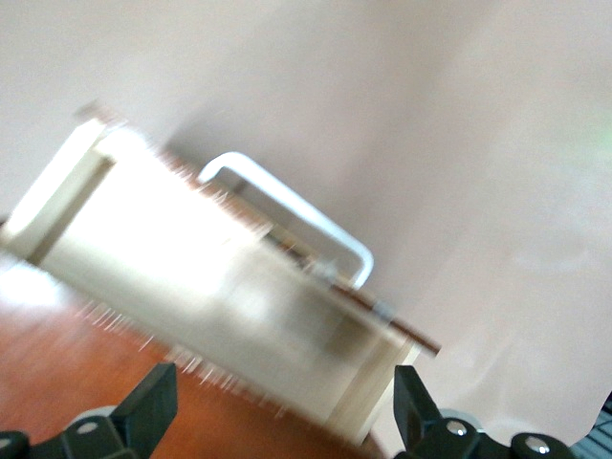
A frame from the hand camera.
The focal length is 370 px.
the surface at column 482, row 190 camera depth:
0.534 metres
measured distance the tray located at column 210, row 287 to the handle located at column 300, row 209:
0.191 metres
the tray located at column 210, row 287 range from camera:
0.309 metres
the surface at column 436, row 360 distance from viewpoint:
0.549 metres
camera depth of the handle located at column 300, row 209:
0.469 metres
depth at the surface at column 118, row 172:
0.287 metres
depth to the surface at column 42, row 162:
0.388 metres
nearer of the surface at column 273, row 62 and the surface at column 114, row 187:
The surface at column 114, row 187
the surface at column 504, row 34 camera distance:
0.512 metres
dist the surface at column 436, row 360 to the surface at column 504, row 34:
0.474 metres
